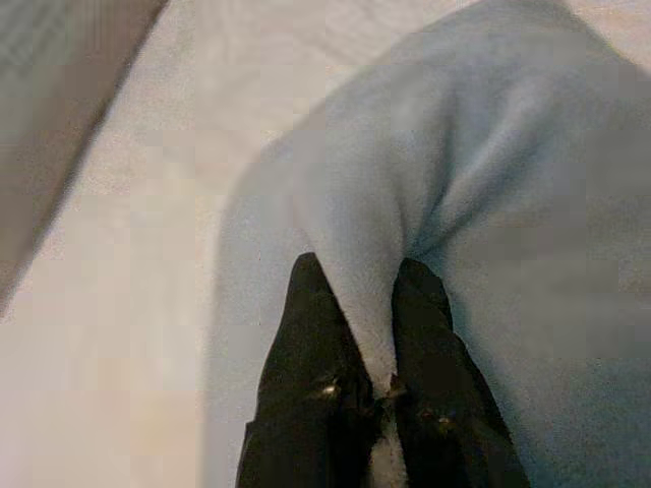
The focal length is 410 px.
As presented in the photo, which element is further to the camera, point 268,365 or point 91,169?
point 91,169

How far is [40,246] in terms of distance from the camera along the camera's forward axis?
55.3 cm

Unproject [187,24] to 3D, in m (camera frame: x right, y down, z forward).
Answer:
(-0.228, -0.362, 0.691)

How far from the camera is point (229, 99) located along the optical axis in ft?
1.687

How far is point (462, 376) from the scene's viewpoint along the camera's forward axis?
62 mm

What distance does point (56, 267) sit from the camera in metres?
0.504

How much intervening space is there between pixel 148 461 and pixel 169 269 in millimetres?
166

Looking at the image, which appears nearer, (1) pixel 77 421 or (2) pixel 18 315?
(1) pixel 77 421

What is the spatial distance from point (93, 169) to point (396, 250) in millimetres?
620

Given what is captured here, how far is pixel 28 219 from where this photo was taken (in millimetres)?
572

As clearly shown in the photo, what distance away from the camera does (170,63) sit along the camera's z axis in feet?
2.117

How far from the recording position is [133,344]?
1.237ft

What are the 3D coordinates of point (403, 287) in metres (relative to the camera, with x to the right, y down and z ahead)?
(0.014, 0.008, 0.074)

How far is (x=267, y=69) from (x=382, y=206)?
18.64 inches

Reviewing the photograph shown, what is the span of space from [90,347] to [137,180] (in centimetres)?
21.1

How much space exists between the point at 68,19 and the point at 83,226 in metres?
0.368

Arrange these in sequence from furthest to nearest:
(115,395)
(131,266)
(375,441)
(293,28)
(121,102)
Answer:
(121,102)
(293,28)
(131,266)
(115,395)
(375,441)

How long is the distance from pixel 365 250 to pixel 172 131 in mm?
521

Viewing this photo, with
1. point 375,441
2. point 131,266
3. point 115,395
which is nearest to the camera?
point 375,441

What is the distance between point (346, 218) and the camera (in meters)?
0.085

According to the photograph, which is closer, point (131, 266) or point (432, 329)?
point (432, 329)

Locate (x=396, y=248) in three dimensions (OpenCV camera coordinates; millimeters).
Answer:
(15, 1, 85)

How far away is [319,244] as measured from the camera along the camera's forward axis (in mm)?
80
